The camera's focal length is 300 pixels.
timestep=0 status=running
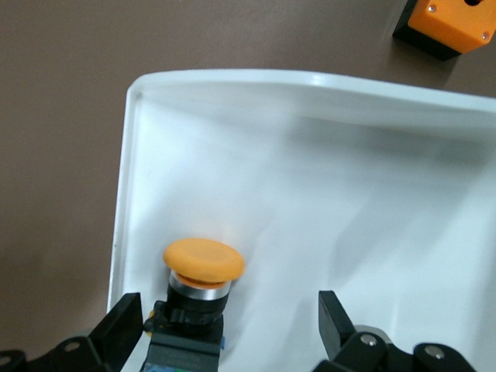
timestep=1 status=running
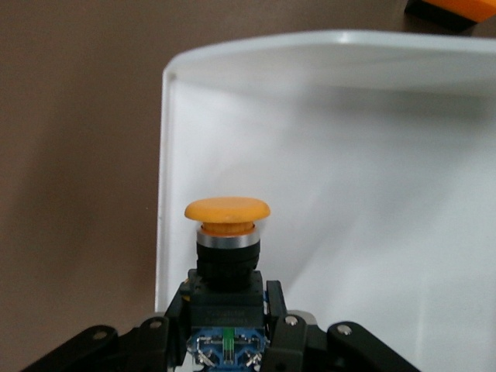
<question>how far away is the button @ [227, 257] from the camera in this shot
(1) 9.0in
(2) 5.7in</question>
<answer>2</answer>
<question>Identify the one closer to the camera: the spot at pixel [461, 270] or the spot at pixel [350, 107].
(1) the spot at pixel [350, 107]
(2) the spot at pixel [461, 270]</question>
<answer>1</answer>
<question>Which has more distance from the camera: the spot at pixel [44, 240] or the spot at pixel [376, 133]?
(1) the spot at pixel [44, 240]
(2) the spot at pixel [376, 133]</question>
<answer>1</answer>
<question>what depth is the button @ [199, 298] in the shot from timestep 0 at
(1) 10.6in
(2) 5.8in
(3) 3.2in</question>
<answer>2</answer>
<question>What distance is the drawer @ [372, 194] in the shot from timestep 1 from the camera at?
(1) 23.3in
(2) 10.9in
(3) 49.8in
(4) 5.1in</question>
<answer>2</answer>
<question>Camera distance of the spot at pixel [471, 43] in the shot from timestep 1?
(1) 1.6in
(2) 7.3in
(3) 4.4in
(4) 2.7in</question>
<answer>3</answer>
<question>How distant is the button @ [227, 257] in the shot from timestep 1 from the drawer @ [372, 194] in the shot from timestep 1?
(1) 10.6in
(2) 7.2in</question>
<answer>2</answer>
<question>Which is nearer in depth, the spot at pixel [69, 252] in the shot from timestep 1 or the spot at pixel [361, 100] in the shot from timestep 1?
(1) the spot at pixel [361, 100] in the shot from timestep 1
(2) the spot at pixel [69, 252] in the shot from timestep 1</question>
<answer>1</answer>
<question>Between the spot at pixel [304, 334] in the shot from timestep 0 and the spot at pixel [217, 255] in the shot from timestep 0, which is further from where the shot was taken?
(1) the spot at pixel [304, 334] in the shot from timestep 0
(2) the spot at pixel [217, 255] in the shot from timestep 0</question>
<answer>1</answer>
